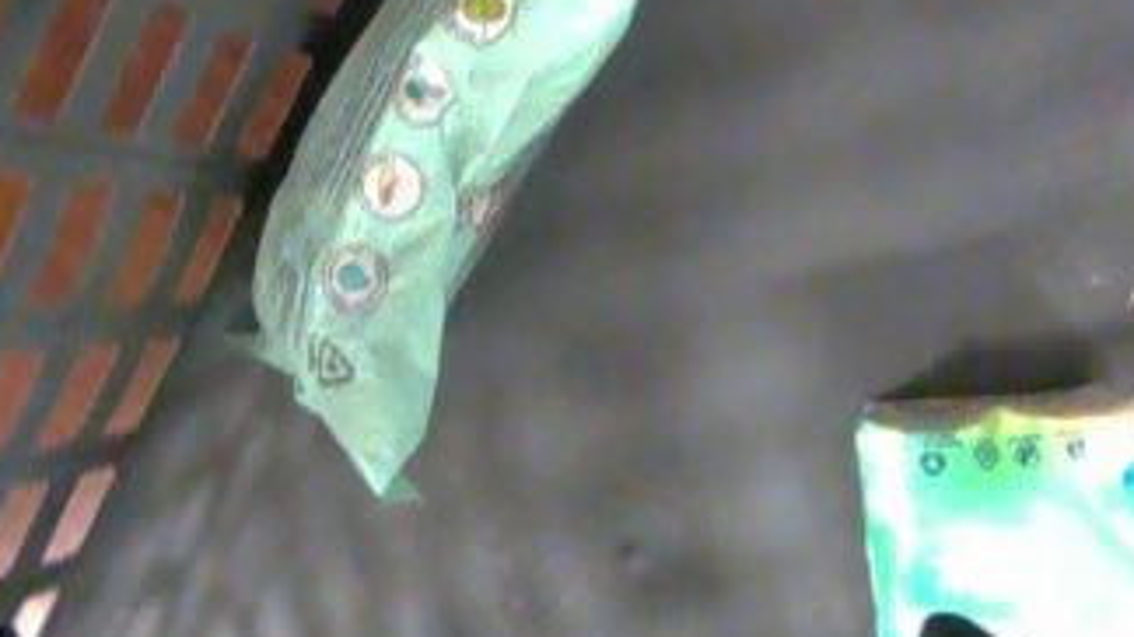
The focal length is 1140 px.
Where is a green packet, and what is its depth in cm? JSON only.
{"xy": [495, 33], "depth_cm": 19.3}
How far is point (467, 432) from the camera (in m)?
0.267
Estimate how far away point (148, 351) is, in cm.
25.3
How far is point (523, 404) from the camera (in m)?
0.263
